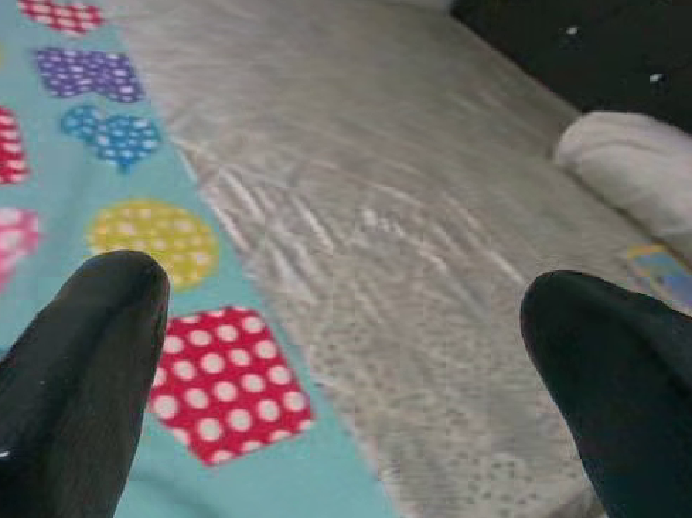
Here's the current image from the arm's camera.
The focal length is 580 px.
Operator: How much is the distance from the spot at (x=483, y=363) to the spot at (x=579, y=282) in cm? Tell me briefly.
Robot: Estimated: 61.2 cm.
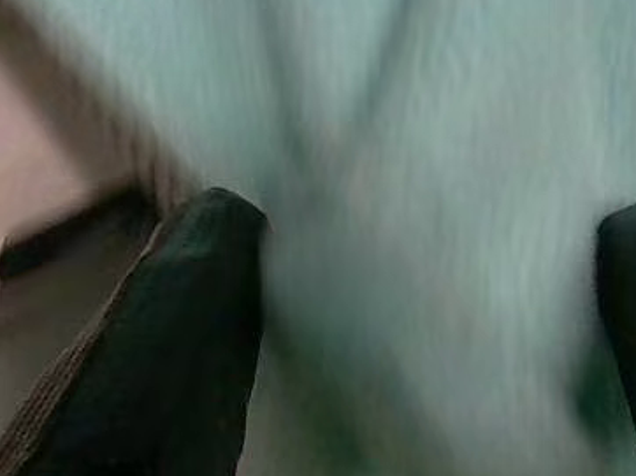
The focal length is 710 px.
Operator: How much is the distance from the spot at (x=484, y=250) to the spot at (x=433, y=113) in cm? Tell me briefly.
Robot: Estimated: 1.8 cm.
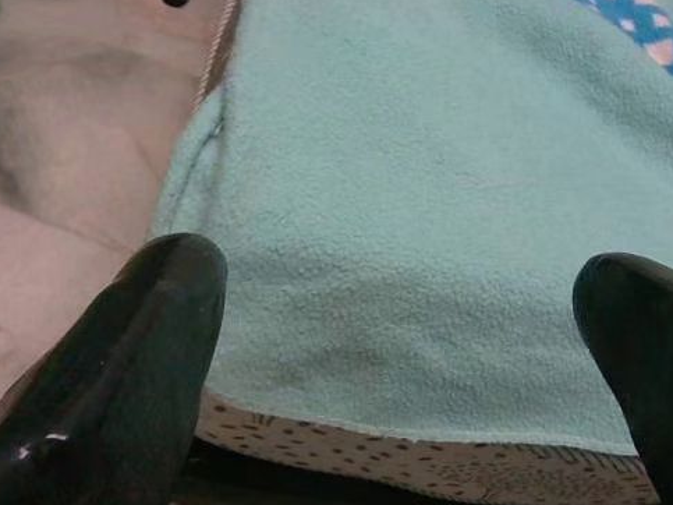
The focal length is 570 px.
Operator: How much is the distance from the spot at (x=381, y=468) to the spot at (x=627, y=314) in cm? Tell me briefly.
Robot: Estimated: 27.6 cm.
